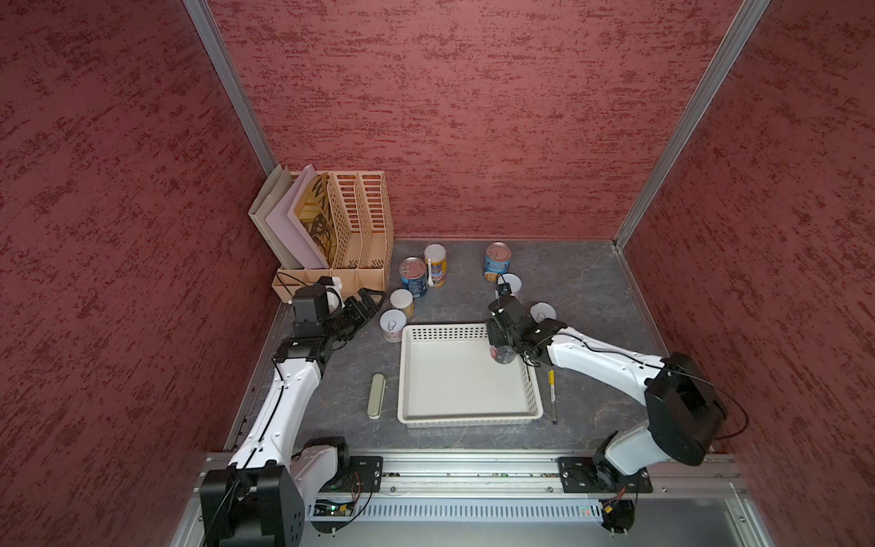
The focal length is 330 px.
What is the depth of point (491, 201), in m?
1.135
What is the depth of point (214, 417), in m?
0.786
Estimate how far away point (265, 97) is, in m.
0.871
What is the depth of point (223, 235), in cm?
82.1
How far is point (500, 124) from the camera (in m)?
0.922
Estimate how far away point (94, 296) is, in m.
0.523
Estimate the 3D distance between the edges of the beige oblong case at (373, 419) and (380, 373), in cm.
11.1
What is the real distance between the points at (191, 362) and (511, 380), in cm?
75.9
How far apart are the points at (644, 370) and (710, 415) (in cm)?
9.7
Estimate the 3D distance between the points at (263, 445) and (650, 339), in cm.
102.8
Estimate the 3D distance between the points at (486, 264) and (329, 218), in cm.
52.9
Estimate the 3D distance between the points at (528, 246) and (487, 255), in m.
0.249
